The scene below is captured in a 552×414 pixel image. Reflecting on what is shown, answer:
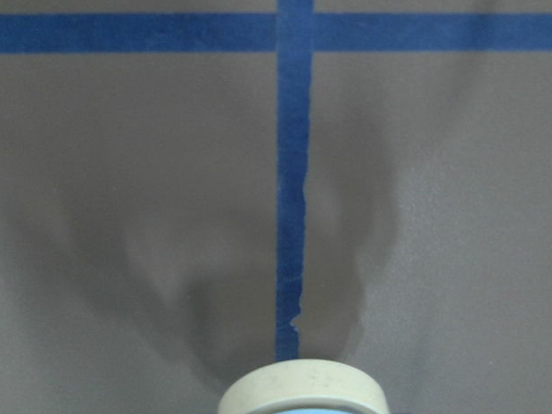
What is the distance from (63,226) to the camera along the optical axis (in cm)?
14.0

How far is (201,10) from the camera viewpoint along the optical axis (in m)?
0.115

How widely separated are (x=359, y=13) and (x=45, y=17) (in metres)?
0.088

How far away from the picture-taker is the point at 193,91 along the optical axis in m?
0.122

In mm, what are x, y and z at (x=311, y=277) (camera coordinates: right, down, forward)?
(14, 27, 157)

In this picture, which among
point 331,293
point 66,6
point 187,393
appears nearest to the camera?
point 66,6

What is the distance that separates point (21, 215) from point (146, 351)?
0.072 metres

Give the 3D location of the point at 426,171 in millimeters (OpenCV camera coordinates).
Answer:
(50, -12, 138)

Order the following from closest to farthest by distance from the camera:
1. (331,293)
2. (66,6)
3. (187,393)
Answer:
(66,6) < (331,293) < (187,393)

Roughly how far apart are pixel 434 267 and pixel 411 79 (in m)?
0.071

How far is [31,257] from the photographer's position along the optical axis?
14.5cm

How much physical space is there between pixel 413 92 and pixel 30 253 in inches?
5.45

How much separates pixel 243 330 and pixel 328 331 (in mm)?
35

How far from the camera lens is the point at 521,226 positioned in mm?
149

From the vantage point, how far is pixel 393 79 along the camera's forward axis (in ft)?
0.406

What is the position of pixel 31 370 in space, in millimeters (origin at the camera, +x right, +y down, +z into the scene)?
(-101, 68, 170)

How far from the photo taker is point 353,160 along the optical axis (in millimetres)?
135

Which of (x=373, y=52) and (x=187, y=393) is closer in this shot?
(x=373, y=52)

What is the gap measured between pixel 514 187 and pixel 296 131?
0.077 metres

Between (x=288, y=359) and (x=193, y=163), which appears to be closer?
(x=193, y=163)

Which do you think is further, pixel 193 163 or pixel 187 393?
pixel 187 393

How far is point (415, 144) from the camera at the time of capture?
0.438ft

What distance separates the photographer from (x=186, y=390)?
18.1 cm
